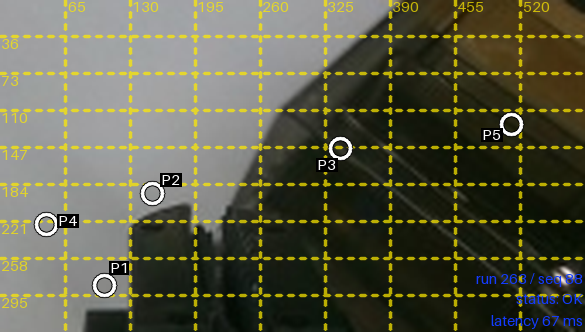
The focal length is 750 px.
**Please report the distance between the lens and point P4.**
Approximately 254 millimeters

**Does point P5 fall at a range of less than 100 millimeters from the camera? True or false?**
False

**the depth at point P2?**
Approximately 274 millimeters

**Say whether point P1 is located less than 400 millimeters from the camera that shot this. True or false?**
True

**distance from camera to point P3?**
Approximately 179 millimeters

